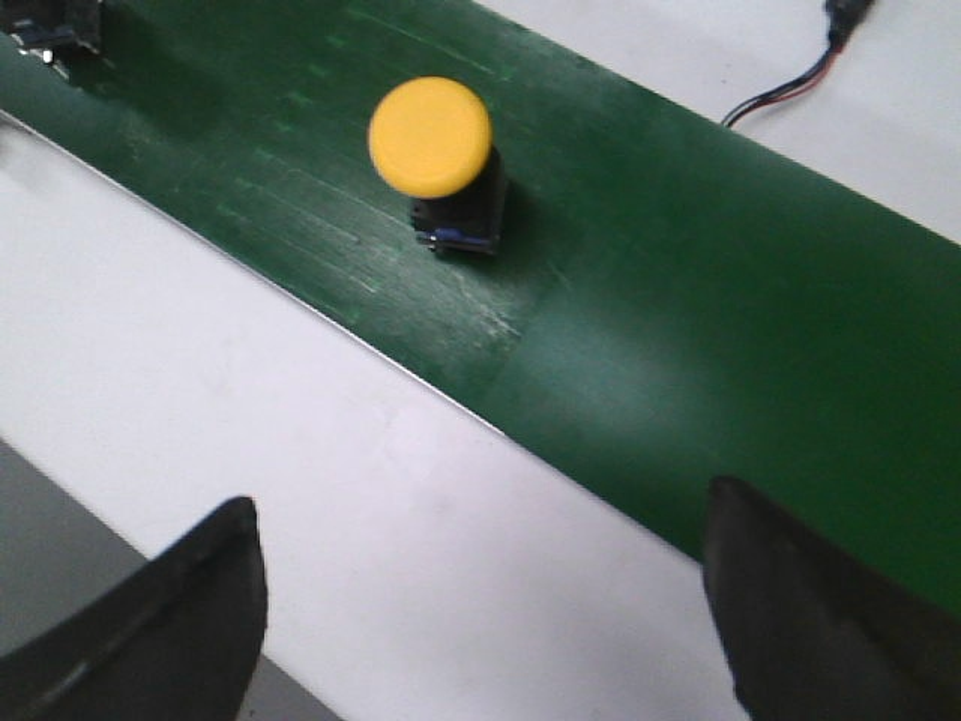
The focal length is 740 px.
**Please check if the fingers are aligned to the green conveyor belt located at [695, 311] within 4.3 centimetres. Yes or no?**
No.

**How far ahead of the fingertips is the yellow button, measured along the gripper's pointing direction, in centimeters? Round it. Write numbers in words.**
Thirteen centimetres.

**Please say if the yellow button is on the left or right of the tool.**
Left.

